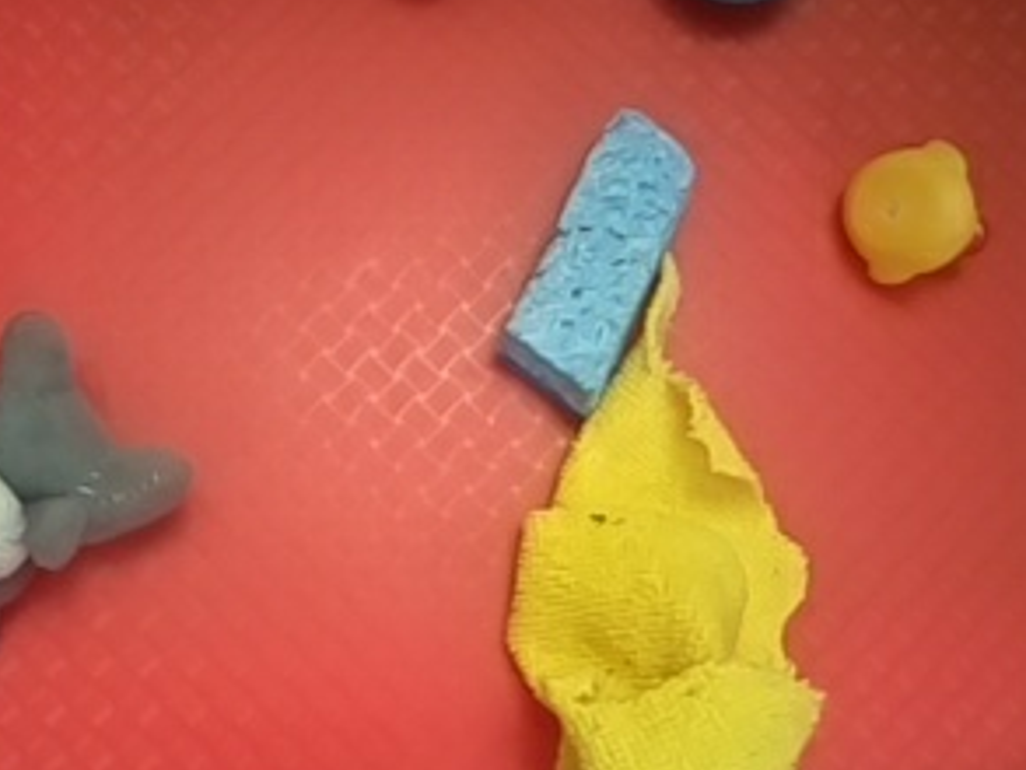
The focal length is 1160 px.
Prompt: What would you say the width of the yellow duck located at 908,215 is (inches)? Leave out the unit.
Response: 1.3

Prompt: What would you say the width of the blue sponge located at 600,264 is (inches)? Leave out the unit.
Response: 1.0

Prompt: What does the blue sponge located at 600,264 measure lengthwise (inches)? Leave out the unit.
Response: 2.7

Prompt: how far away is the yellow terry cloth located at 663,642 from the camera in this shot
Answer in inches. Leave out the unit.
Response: 10.0

